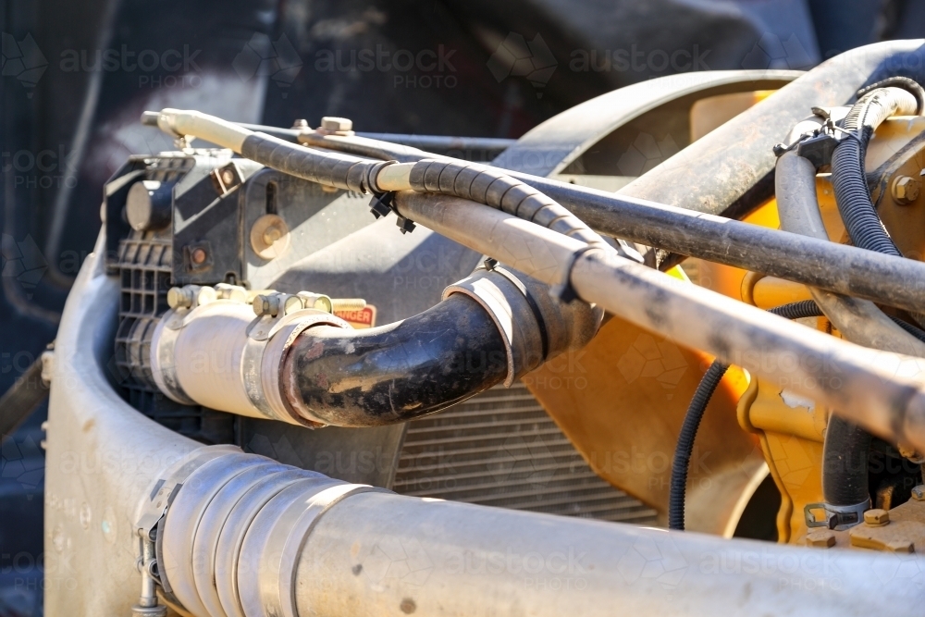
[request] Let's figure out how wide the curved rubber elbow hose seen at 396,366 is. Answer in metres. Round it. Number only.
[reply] 0.1
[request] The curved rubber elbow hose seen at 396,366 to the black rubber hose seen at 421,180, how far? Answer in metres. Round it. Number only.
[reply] 0.2
